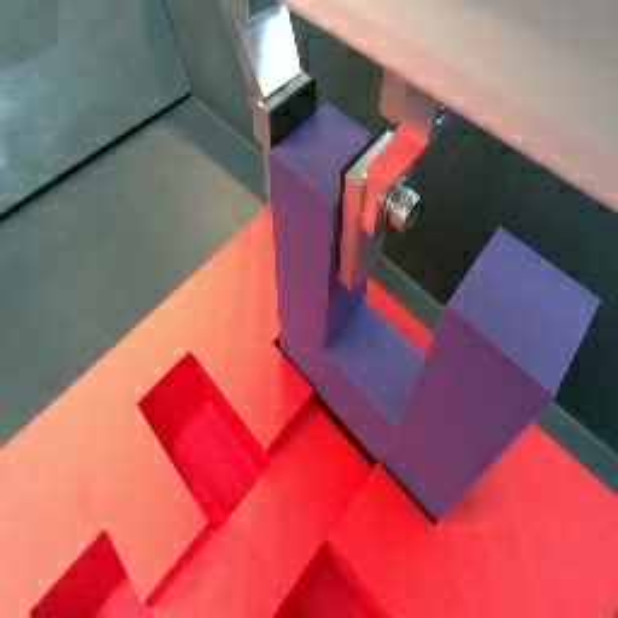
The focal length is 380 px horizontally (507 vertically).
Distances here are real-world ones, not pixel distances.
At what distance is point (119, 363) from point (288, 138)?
134 mm

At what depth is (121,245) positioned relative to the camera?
317 mm

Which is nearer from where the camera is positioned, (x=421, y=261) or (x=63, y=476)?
(x=63, y=476)

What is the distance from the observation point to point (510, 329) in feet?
0.330

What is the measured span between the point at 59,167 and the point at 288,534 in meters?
0.342

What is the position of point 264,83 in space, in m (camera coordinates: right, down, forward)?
(-0.013, -0.057, 0.127)

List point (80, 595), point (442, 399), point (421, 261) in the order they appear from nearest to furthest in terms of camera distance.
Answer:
point (442, 399) < point (80, 595) < point (421, 261)

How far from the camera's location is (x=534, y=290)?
0.106m

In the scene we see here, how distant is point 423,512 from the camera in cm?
16.9

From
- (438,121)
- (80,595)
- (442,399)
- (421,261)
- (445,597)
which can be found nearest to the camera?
(438,121)

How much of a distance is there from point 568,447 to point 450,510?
0.117 meters

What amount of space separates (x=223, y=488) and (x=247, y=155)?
24.3 cm

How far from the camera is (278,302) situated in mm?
186

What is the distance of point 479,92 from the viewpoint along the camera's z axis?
0.221 feet

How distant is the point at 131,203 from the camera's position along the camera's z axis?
13.40 inches

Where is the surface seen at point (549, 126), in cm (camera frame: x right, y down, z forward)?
(4.1, -2.3, 6.2)

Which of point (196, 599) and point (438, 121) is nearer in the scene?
point (438, 121)

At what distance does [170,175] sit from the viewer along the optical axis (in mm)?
357

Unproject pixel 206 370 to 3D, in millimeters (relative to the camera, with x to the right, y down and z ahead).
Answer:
(-51, 25, 200)

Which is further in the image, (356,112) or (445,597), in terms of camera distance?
(356,112)

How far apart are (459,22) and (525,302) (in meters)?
0.064

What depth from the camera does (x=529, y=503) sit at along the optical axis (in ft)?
0.538

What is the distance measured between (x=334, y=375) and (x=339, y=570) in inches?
2.92
